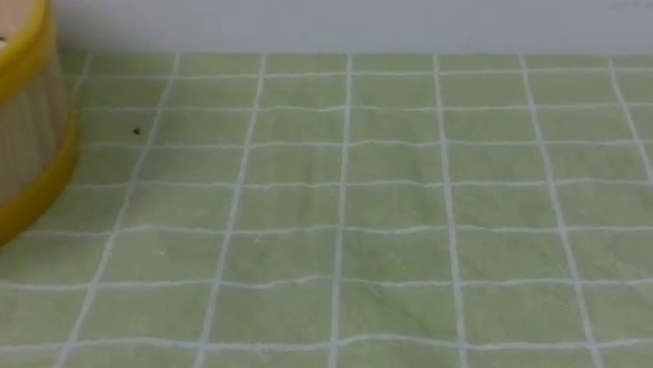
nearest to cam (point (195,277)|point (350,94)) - Point (195,277).
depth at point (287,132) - 0.53 m.
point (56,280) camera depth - 0.42 m.
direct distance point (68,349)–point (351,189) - 0.15 m.
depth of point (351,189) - 0.48 m.
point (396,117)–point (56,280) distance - 0.19 m.
